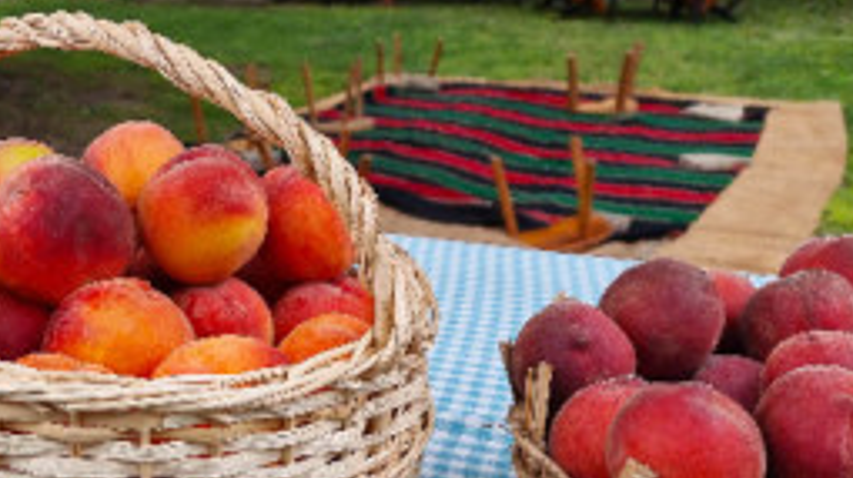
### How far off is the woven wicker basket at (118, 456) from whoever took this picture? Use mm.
685 millimetres

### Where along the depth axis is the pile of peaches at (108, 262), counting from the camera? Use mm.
816 millimetres

